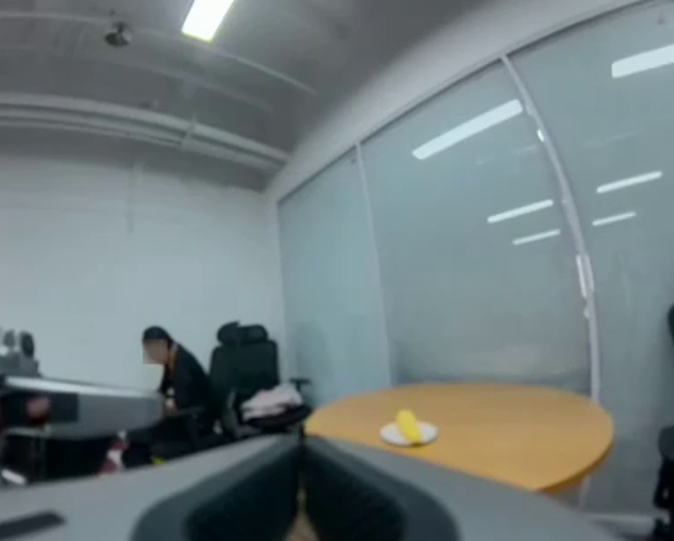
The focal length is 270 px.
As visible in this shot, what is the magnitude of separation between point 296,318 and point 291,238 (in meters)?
0.748

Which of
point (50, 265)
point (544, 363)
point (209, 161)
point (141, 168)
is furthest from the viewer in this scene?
point (209, 161)

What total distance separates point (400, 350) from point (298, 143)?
6.897 feet

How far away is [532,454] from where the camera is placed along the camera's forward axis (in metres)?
0.453

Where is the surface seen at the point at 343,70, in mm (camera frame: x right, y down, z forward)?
(96, -1749, 2140)

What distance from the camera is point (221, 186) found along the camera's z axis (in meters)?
2.613

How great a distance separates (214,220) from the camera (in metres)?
2.454

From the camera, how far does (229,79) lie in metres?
2.281

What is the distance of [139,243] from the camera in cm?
192.6

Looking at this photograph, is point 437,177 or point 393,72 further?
point 393,72

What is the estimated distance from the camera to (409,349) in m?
1.539

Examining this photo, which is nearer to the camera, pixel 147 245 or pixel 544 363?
pixel 544 363

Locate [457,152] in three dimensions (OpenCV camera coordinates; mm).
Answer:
(671, -657, 1431)

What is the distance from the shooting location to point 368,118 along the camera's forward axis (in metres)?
1.924

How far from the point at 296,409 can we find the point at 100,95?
3.377 metres

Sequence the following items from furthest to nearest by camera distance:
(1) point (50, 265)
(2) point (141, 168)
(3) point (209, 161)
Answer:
(3) point (209, 161)
(2) point (141, 168)
(1) point (50, 265)

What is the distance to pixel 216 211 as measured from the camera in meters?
2.497

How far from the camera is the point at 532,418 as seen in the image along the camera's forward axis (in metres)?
0.650

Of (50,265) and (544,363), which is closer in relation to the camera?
(544,363)

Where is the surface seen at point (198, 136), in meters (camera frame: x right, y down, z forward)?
(-1.153, -1.197, 2.065)

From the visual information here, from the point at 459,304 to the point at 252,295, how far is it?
6.016 ft

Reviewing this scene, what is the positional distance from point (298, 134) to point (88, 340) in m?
2.588

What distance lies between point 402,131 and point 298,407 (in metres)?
2.106
